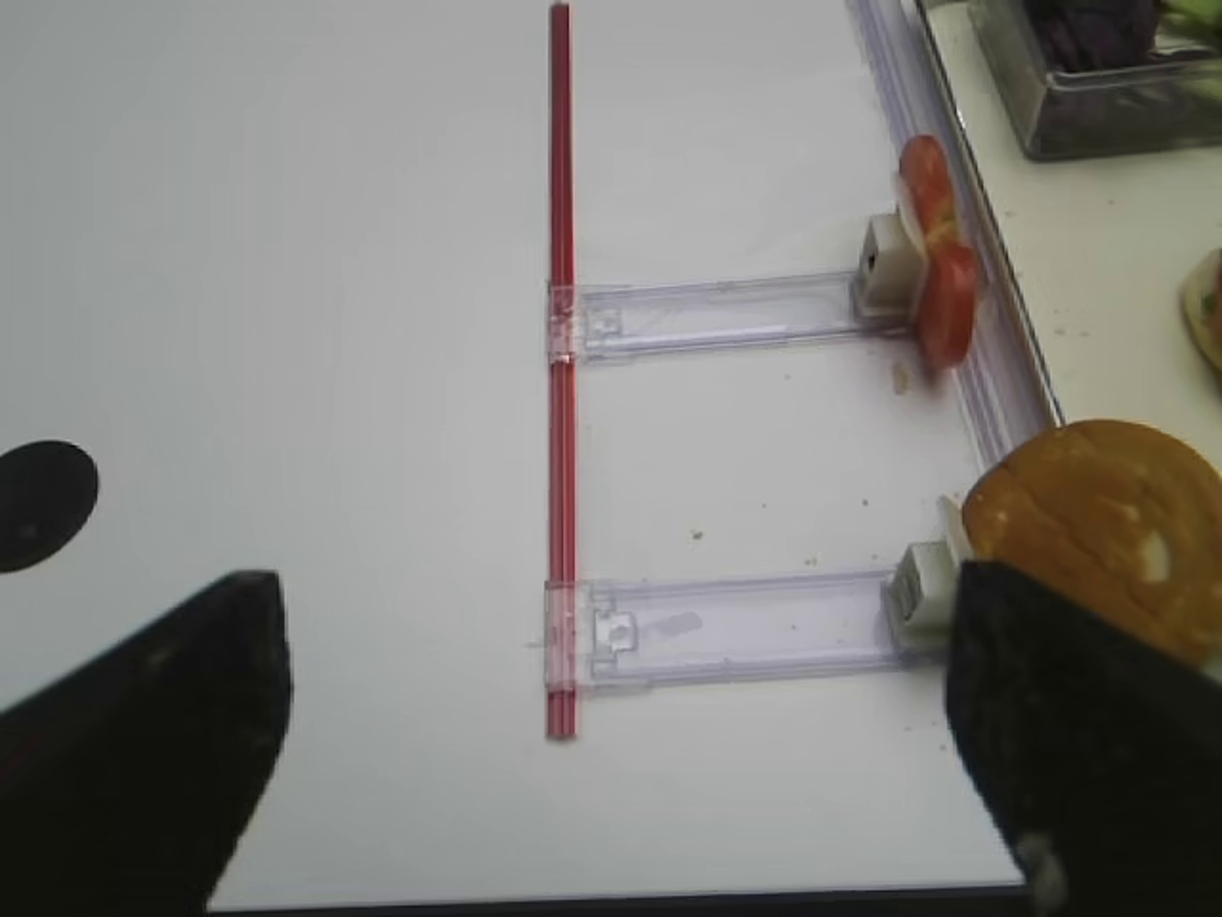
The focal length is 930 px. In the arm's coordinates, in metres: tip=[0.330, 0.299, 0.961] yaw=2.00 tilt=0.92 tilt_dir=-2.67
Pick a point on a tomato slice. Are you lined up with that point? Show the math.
Tomato slice: at (948, 297)
Where the gripper would land if it went straight down: (647, 842)
Gap right in the image ≈ 0.114 m
Gap up in the image ≈ 0.171 m
Image right, in the arm's axes = (cos(yaw), sin(yaw)) = (cos(2.00), sin(2.00)) = (-0.416, 0.909)
Image up, in the arm's axes = (-sin(yaw), cos(yaw)) = (-0.909, -0.416)
Move = gap right × image right + gap up × image up = 0.114 × (-0.416, 0.909) + 0.171 × (-0.909, -0.416) = (-0.203, 0.032) m
Goal = tip + move = (0.330, 0.299) + (-0.203, 0.032) = (0.127, 0.331) m
Length of the move = √((-0.203)² + 0.032²) = 0.206 m
Lined up (within 0.02 m)? 0.206 ≥ 0.02, so no
